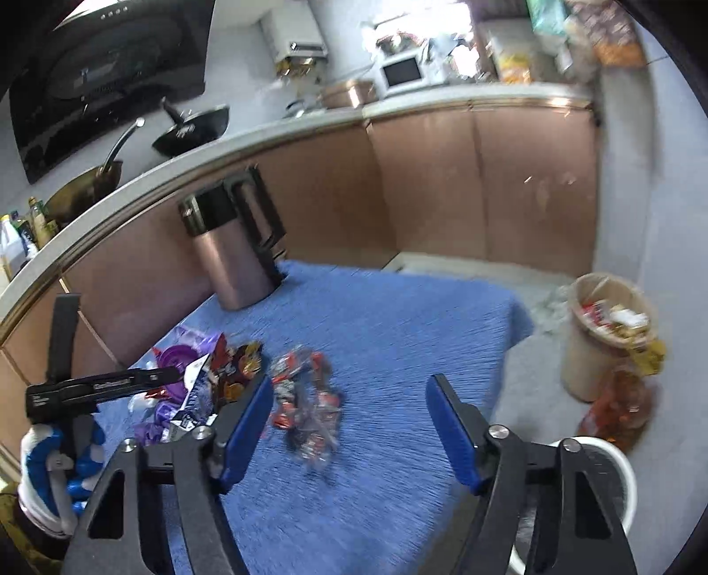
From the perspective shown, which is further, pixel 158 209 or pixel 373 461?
pixel 158 209

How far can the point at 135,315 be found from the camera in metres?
0.500

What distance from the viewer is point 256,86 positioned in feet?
3.452

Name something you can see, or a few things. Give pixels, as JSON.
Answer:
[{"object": "beige trash bin", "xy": [606, 336]}, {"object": "white bucket", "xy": [620, 469]}, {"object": "red bag", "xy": [620, 407]}, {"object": "crumpled clear-and-red wrapper", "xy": [305, 412]}]

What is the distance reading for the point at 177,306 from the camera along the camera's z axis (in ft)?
1.919

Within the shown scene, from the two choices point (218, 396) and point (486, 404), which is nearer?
point (486, 404)

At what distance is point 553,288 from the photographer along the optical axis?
0.864 metres

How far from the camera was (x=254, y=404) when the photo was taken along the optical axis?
9.5 centimetres

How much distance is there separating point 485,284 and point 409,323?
12.5cm

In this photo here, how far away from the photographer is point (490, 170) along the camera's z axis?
0.790m

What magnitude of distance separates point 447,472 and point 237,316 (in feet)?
1.389

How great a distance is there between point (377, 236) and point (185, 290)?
32.07 inches

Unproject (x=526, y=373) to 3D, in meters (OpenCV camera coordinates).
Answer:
(0.536, 0.198, 0.678)

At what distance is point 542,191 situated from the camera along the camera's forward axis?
703 mm

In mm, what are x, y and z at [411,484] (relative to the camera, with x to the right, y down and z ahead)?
(47, 133, 170)

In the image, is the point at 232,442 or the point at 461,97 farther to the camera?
the point at 461,97

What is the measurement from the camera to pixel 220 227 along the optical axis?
419mm

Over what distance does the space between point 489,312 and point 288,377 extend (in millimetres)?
244
